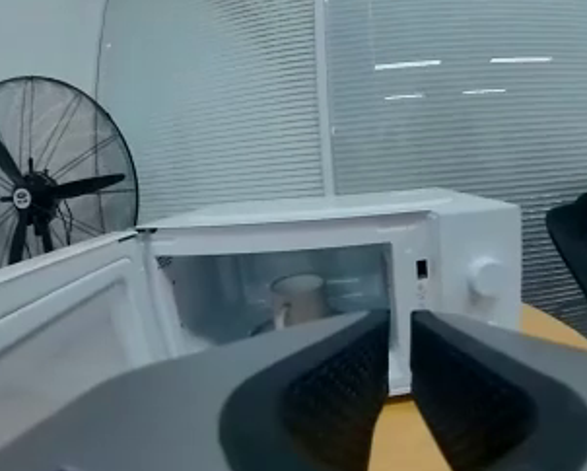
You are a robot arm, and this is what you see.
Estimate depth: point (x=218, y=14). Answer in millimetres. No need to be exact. About 943 mm
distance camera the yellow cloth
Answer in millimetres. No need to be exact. Yellow cloth not found
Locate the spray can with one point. Not in this picture
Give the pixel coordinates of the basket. Not in frame
